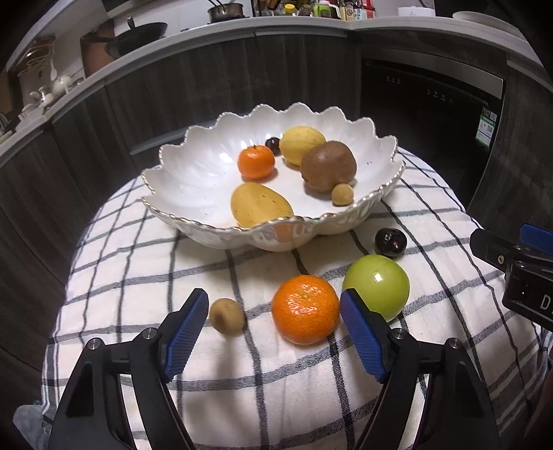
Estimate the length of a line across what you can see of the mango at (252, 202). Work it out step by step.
Real span ≈ 4.6 cm
Opposite edges: (230, 209), (281, 195)
Span in the image = √((281 − 230)² + (209 − 195)²) = 53 px
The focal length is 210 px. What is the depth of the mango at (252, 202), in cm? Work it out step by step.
Depth = focal length × real span ÷ span in the image = 210 × 4.6 ÷ 53 = 18.2 cm
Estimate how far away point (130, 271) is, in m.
0.19
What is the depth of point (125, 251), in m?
0.21
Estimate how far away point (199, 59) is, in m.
0.52
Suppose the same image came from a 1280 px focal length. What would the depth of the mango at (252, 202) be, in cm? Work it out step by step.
Depth = focal length × real span ÷ span in the image = 1280 × 4.6 ÷ 53 = 111.1 cm
